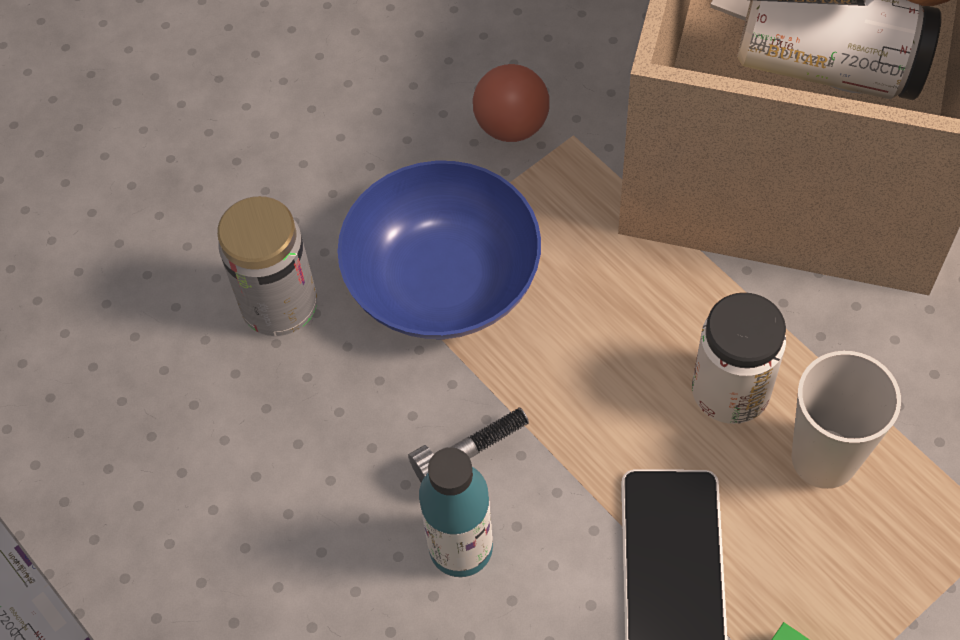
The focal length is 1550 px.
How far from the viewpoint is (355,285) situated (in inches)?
49.52

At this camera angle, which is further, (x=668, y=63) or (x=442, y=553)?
(x=668, y=63)

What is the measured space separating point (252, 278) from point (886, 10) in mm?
549

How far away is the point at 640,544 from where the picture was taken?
3.830 ft

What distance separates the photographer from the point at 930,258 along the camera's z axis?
1222mm

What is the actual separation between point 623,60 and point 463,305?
0.951ft

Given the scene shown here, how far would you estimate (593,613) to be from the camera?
1152 millimetres

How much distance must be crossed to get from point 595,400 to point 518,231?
158mm

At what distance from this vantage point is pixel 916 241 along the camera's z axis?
1.206m

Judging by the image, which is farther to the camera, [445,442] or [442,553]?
[445,442]

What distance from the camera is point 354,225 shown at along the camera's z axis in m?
1.278

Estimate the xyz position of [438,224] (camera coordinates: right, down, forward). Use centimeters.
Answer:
(-3.5, -8.1, 131.2)

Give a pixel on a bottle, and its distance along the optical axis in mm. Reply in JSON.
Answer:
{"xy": [456, 514], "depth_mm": 1068}

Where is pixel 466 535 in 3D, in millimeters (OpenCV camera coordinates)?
(-10, 152, 1095)

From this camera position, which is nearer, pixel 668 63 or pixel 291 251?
pixel 291 251

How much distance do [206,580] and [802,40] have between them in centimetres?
63.5

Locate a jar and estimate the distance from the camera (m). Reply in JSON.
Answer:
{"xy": [738, 357], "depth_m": 1.125}

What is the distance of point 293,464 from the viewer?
3.998ft

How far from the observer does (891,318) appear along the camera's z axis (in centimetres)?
126.0
